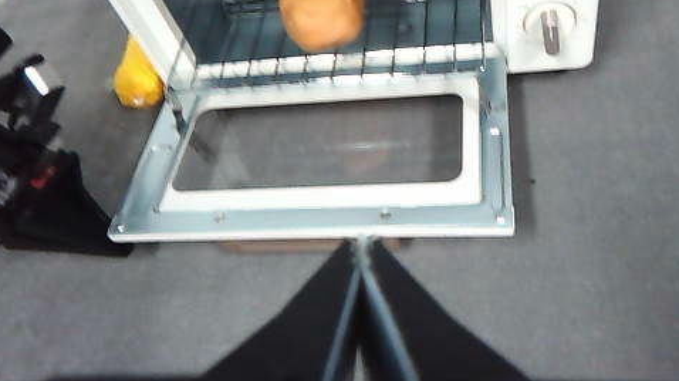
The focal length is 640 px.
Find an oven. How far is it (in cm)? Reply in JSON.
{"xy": [473, 12], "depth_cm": 55.4}
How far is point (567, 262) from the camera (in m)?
0.44
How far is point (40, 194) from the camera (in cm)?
43.9
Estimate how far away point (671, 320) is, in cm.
40.1
